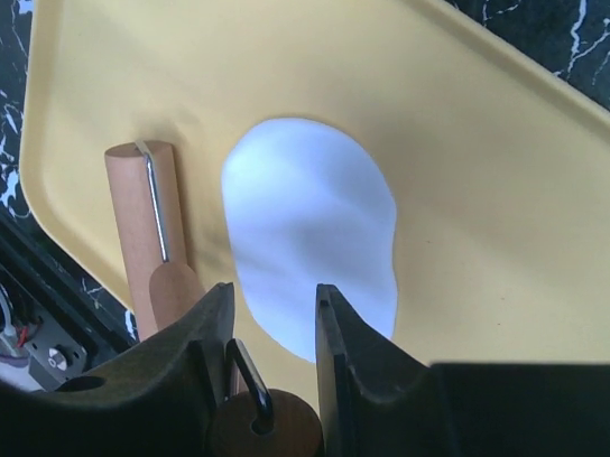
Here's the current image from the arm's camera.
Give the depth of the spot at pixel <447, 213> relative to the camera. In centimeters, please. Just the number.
17.7

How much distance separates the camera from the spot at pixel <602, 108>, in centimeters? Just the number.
14.3

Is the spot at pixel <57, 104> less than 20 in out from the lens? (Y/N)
Y.

